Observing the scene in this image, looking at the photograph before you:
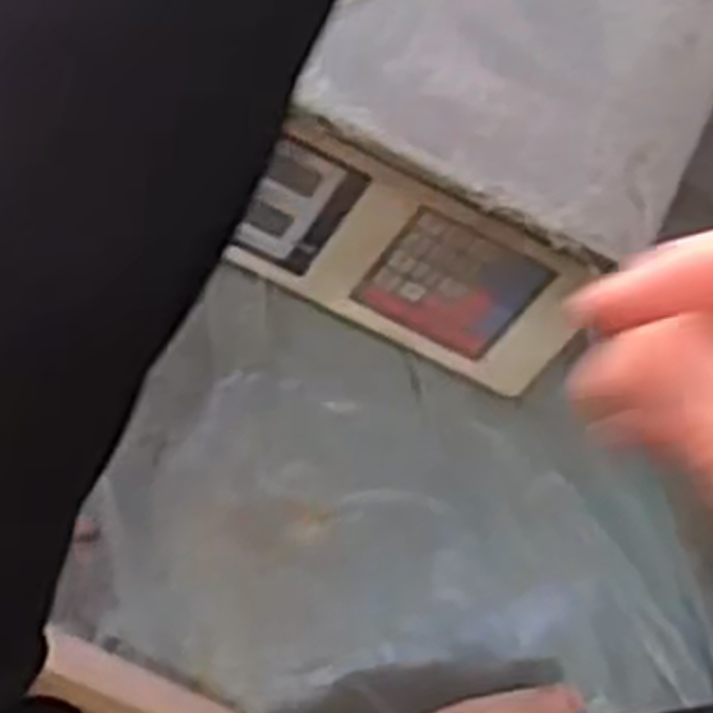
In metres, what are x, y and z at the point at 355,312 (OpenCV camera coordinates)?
(-0.001, -0.023, 0.700)

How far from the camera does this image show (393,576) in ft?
2.383

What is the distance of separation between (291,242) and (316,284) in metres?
0.028

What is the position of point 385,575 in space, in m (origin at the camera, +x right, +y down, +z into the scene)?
(0.014, 0.113, 0.727)

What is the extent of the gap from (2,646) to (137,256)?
12.9 cm

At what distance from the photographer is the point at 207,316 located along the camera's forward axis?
27.42 inches

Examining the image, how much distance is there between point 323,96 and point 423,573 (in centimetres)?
26.4

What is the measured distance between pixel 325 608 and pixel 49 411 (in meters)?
0.376

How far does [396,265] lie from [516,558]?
0.171m

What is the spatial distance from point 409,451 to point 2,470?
0.367 m

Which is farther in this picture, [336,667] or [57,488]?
[336,667]

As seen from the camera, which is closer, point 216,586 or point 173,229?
point 173,229

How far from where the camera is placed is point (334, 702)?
0.726m

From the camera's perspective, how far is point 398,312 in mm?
695

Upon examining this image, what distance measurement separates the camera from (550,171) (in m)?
0.638

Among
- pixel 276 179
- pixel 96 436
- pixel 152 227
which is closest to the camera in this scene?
pixel 152 227

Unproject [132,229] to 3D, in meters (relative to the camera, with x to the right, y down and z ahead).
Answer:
(-0.057, -0.032, 0.337)

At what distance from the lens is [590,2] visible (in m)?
0.642

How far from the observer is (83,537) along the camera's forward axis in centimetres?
70.2

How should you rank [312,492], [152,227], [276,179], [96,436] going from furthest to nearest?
[312,492]
[276,179]
[96,436]
[152,227]

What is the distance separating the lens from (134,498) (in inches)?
27.69

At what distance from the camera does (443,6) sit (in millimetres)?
619

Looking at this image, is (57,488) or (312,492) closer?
(57,488)
